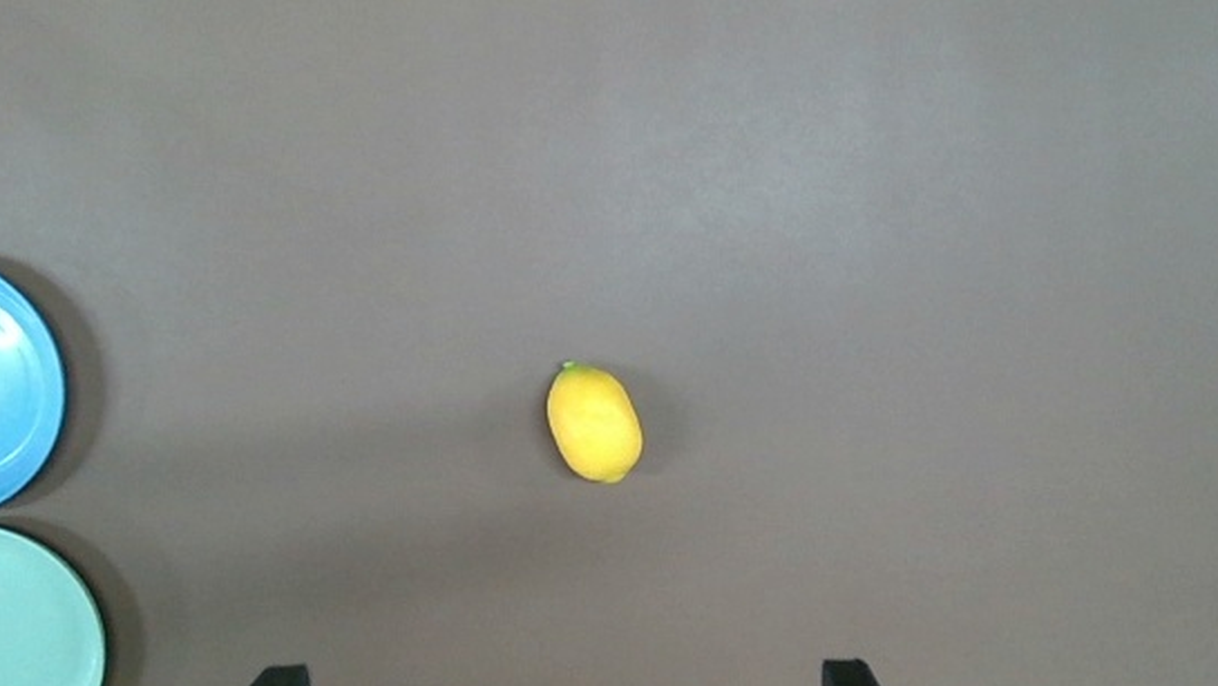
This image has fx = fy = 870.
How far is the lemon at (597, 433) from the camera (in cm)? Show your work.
Physical size ≈ 9.0 cm
Opposite edges: (570, 363), (617, 481)
Size in pixels = sqrt((617 - 570)^2 + (481 - 363)^2) = 127 px
Distance = focal length * physical size / size in pixels = 870 * 9.0 / 127 = 61.7 cm
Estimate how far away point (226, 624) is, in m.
0.67
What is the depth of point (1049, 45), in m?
0.63
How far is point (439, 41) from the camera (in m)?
0.63
